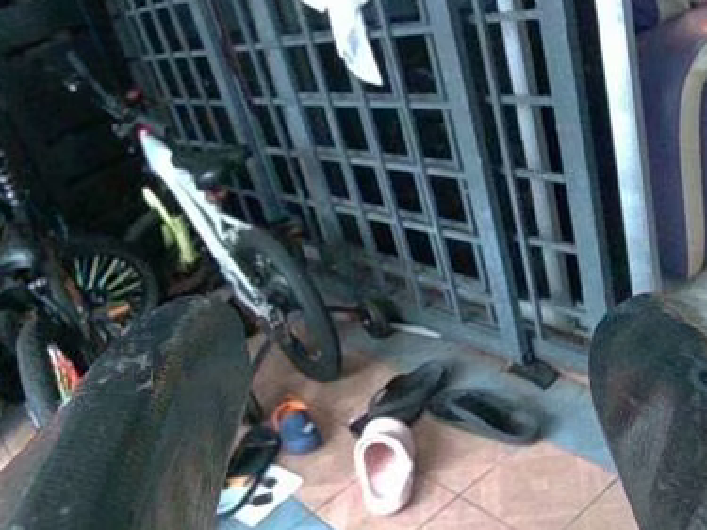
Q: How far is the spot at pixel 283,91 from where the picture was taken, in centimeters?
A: Approximately 172.4 centimeters.
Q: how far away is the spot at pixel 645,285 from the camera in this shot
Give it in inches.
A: 52.4 inches.
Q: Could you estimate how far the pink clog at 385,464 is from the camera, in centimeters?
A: I'd estimate 130.6 centimeters.
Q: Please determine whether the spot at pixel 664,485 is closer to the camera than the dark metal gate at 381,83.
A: Yes.
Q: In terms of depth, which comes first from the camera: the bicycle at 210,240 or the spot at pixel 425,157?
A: The nearer one is the spot at pixel 425,157.
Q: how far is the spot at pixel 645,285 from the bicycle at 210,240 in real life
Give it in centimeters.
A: I get 95.4 centimeters.
